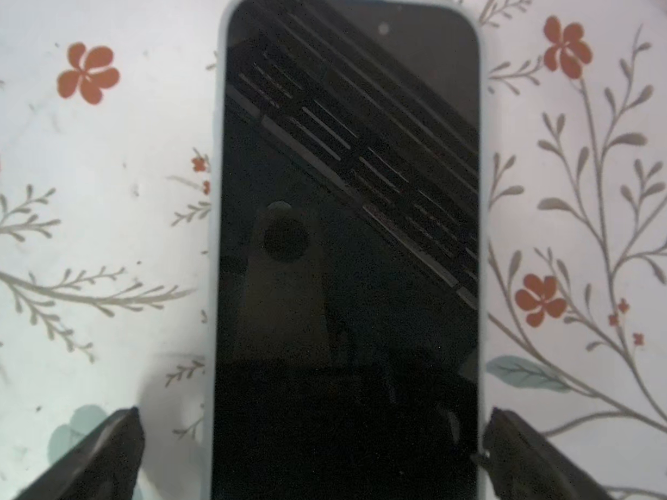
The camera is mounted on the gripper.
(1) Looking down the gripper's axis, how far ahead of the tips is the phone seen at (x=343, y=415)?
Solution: 0.6 centimetres
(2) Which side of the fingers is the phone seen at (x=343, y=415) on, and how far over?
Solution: 0.8 centimetres to the right
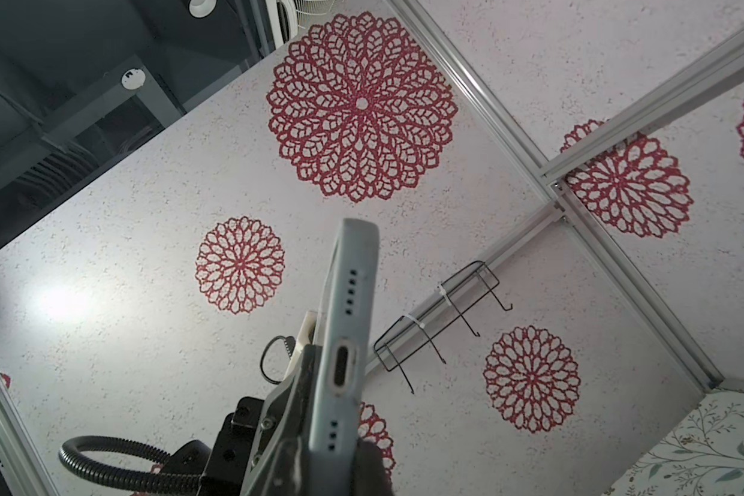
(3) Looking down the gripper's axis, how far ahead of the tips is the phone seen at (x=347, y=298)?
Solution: 1.4 centimetres
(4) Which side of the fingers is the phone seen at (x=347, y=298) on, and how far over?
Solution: 0.5 centimetres to the right
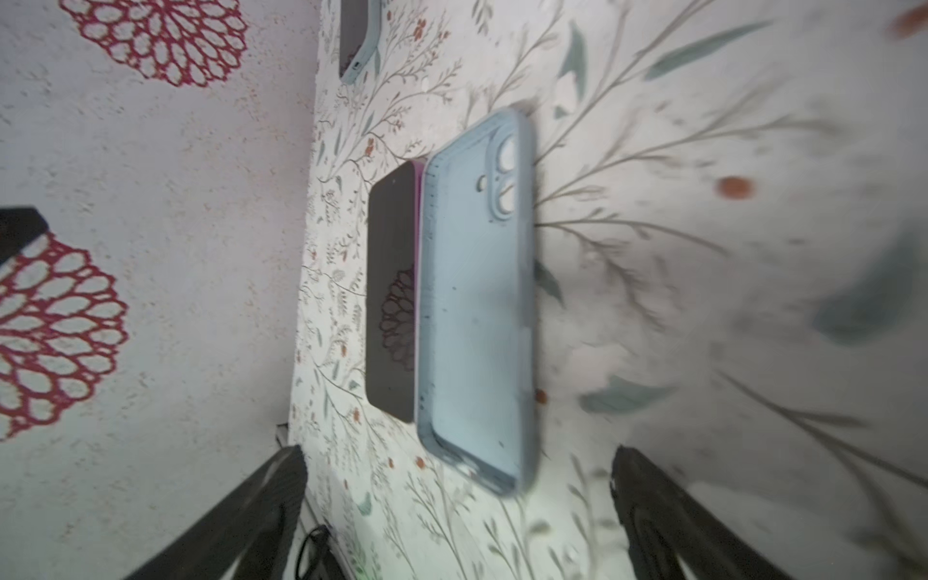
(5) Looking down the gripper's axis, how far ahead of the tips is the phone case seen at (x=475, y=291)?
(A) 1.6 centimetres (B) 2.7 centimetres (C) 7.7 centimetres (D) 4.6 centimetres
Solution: (C) 7.7 centimetres
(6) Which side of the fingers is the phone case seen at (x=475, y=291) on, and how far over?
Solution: 0.8 centimetres to the right
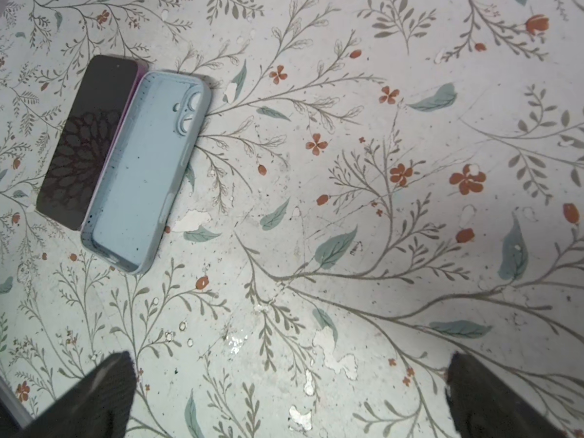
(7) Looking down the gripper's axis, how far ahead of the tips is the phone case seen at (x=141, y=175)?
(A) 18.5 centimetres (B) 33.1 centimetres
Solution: (A) 18.5 centimetres
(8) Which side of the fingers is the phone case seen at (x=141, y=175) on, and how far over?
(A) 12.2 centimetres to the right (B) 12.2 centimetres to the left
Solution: (B) 12.2 centimetres to the left
